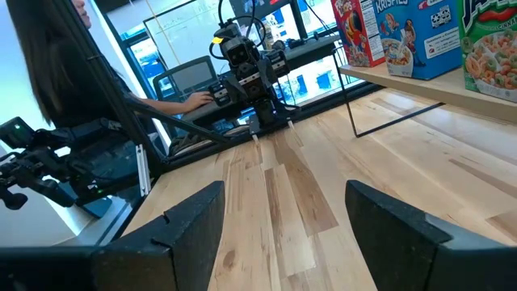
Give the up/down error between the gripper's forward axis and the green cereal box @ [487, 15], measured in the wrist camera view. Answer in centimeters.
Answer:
Shift 7.5 cm up to line up.
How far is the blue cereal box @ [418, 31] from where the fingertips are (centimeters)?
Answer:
roughly 22.6 cm
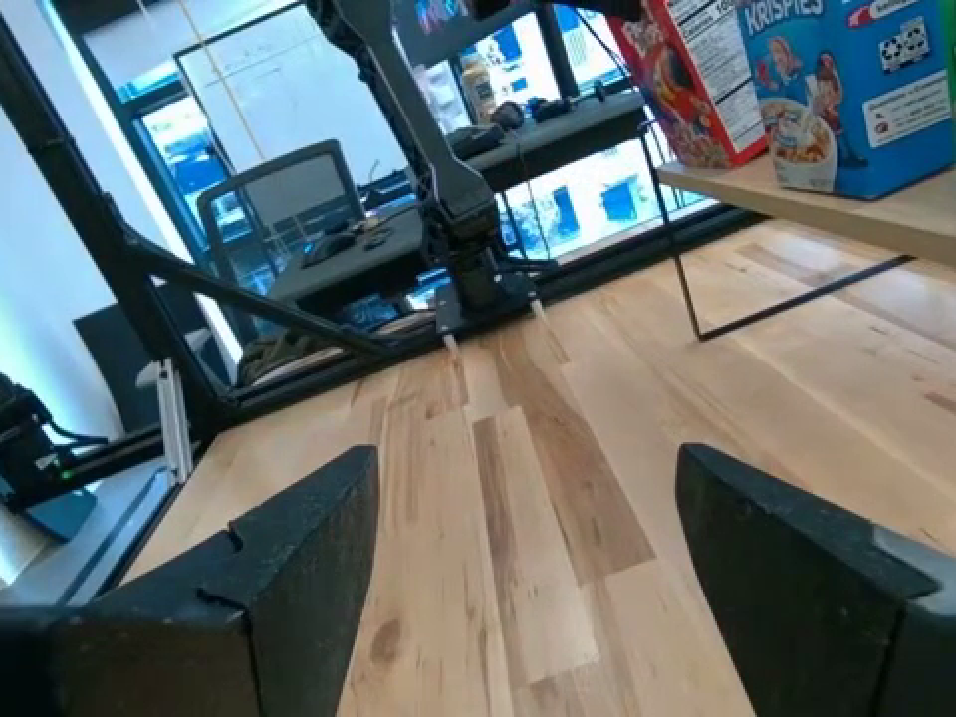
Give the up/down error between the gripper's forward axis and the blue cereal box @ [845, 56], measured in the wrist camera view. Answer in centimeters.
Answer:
Shift 7.7 cm up to line up.
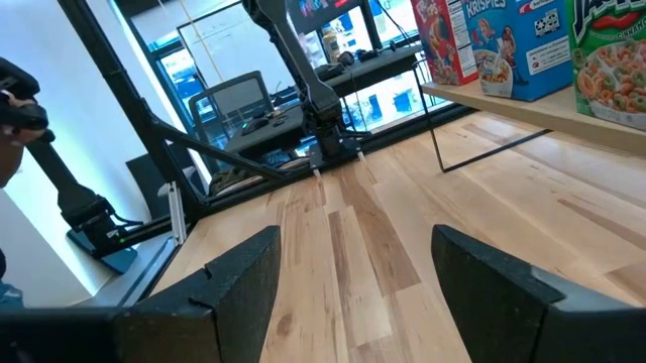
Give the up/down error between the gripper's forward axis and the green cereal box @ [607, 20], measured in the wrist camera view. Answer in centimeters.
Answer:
Shift 7.4 cm up to line up.
